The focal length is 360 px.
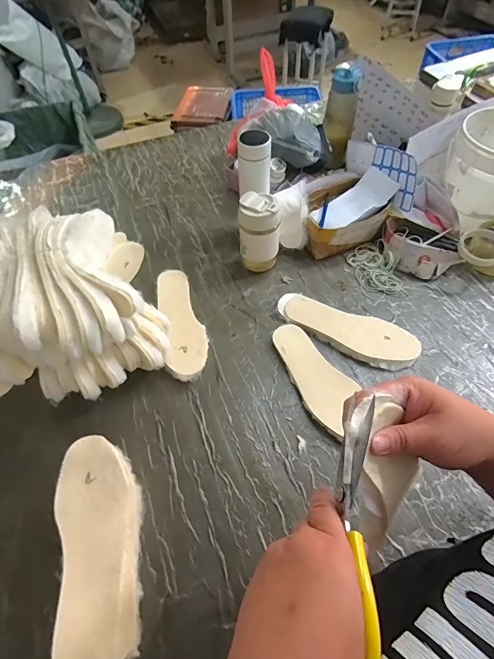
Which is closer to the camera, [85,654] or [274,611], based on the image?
[274,611]

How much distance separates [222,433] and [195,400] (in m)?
0.08

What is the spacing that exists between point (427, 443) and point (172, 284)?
57.8 centimetres

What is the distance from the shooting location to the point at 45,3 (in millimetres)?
2002

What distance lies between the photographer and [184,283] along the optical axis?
2.441 ft

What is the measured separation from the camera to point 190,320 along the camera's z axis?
69.5cm

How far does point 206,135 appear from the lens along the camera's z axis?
108.7cm

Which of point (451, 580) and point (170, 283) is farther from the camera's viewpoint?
point (170, 283)

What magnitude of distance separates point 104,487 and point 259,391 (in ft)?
0.92

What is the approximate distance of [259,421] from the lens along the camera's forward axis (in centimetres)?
59.5

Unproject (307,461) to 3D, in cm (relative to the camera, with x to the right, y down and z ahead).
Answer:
(9.4, 20.4, 55.4)

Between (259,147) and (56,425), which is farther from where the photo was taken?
(259,147)

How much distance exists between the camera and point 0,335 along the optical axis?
0.44 m

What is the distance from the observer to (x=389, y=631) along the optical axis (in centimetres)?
22.4

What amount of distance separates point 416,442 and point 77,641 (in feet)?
1.31

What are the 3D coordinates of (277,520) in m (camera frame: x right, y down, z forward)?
(0.043, 0.270, 0.506)

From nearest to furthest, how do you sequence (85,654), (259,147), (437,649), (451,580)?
(437,649) → (451,580) → (85,654) → (259,147)

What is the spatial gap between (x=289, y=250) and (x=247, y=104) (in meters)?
1.20

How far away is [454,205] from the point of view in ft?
2.60

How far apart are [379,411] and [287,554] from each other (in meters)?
0.12

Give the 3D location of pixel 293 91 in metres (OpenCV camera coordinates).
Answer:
(0.213, -1.097, 1.649)

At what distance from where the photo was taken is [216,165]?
101.3 cm

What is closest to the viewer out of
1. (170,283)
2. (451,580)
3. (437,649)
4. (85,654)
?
(437,649)
